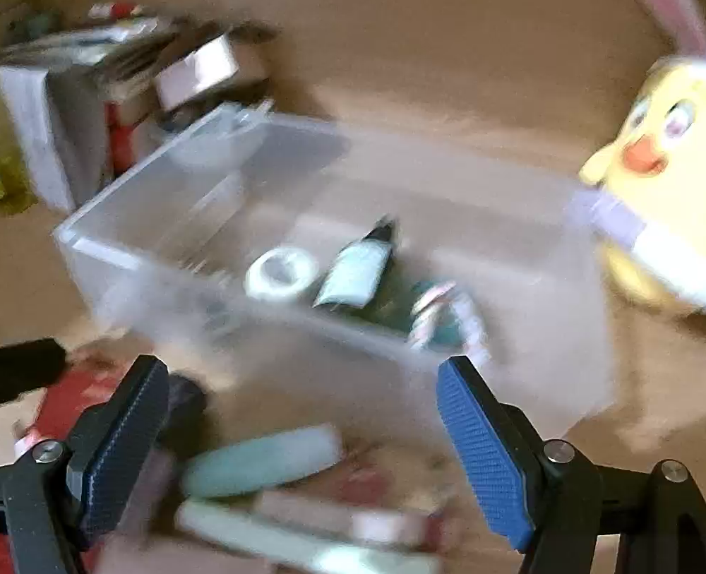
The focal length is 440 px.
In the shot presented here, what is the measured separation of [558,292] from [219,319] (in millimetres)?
189

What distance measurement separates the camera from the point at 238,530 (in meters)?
0.154

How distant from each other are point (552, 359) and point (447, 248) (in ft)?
0.400

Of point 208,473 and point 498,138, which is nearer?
point 208,473

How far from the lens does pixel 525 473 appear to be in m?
0.071

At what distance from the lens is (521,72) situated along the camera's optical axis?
30.8 centimetres

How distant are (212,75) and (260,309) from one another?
231mm

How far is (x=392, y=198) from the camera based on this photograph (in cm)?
29.3

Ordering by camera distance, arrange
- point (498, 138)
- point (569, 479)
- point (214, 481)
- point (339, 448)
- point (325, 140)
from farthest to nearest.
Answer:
point (498, 138) → point (325, 140) → point (339, 448) → point (214, 481) → point (569, 479)

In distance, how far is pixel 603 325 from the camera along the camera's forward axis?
0.531ft

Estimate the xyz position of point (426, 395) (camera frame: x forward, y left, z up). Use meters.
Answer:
(0.166, -0.029, -0.043)

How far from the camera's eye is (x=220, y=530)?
0.153 m

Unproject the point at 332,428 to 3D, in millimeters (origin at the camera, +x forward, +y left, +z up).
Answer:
(203, 9, -69)

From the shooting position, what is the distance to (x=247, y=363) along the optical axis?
0.203m

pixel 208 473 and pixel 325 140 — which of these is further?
pixel 325 140

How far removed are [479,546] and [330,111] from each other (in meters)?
0.355

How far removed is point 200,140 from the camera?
269 millimetres

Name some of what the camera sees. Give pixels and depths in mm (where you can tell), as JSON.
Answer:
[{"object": "dark spray bottle", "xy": [358, 272], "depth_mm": 220}, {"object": "braided band", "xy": [443, 314]}, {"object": "white tape roll", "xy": [282, 273], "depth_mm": 244}, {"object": "clear plastic bin", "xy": [520, 378]}]
